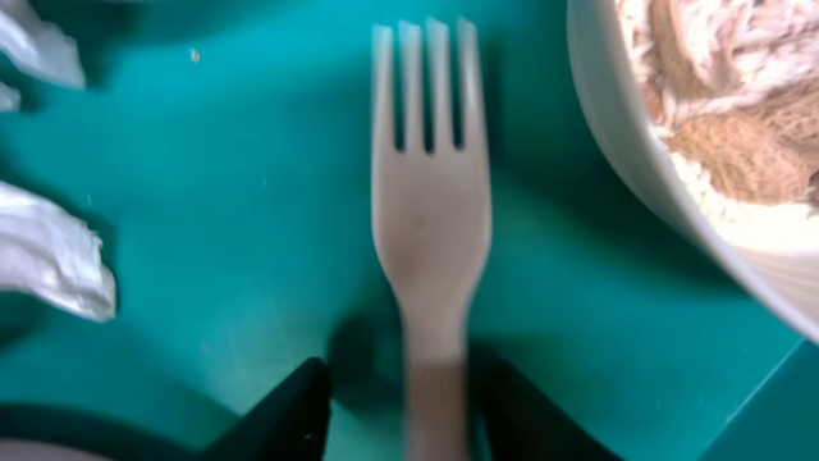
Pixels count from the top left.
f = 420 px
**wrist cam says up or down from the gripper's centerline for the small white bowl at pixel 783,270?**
Up.

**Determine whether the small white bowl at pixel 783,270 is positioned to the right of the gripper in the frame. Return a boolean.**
True

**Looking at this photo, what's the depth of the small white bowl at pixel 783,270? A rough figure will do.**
Around 3 in.

